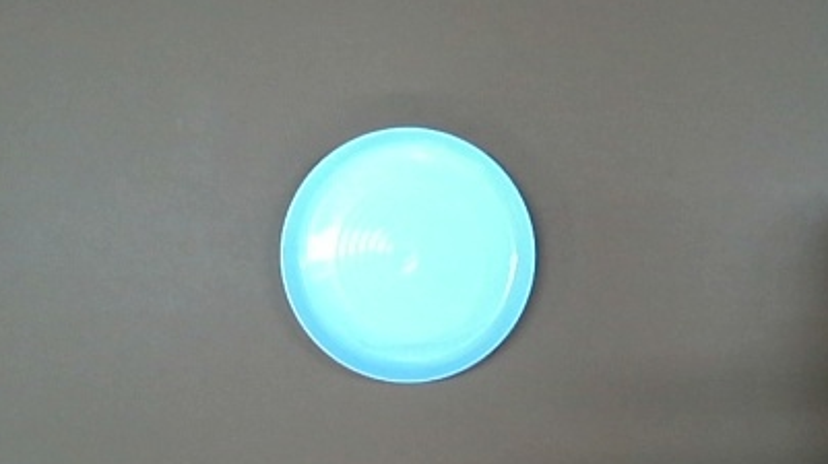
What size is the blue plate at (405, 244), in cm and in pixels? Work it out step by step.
Real span ≈ 18.6 cm
Edges: (407, 128), (407, 382)
Apparent span = 382 - 128 = 254 px
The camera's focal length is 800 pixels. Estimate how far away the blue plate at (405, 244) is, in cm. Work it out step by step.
Distance from the camera = focal length × real span / apparent span = 800 × 18.6 / 254 = 58.6 cm
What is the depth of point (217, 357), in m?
0.602
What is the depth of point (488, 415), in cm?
60.7
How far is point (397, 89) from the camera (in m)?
0.597
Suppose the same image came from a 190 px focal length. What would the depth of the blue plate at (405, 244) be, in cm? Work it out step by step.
Distance from the camera = focal length × real span / apparent span = 190 × 18.6 / 254 = 13.9 cm
